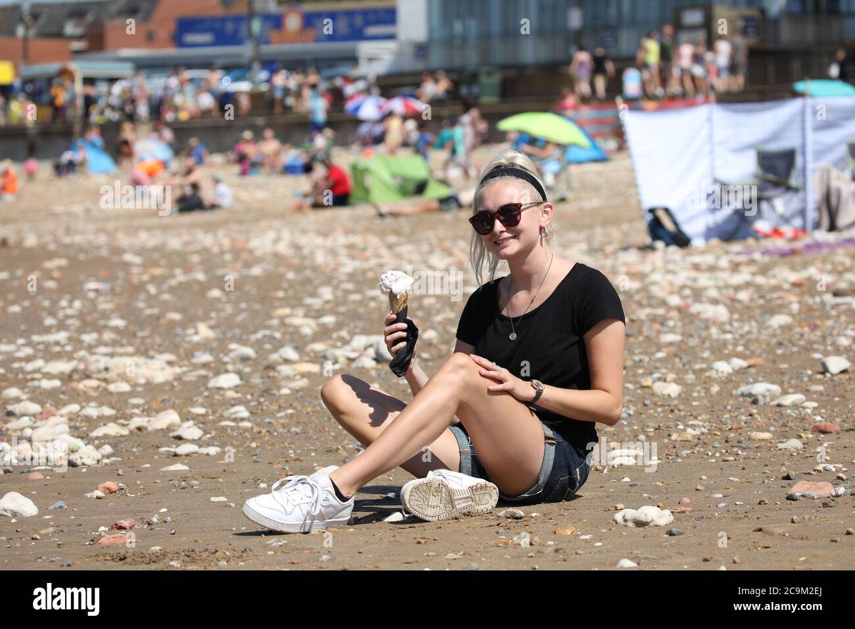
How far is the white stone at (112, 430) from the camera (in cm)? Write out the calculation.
Opposite edges: (89, 433), (129, 431)
Real span ≈ 23.1 cm
Span in the image = √((129 − 89)² + (433 − 431)²) = 40 px
Focal length ≈ 1150 px
Distance from the camera = focal length × real span / span in the image = 1150 × 23.1 / 40 = 664.1 cm
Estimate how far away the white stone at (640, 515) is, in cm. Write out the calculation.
Opposite edges: (613, 517), (673, 515)
Real span ≈ 21.6 cm
Span in the image = √((673 − 613)² + (517 − 515)²) = 60 px
Distance from the camera = focal length × real span / span in the image = 1150 × 21.6 / 60 = 414.0 cm
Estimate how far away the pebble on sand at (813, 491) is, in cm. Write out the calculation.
Opposite edges: (786, 492), (835, 490)
Real span ≈ 19.0 cm
Span in the image = √((835 − 786)² + (492 − 490)²) = 49 px
Distance from the camera = focal length × real span / span in the image = 1150 × 19.0 / 49 = 445.9 cm
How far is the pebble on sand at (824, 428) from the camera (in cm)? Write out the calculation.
Opposite edges: (812, 428), (839, 428)
Real span ≈ 13.6 cm
Span in the image = 839 − 812 = 27 px
Distance from the camera = focal length × real span / span in the image = 1150 × 13.6 / 27 = 579.3 cm
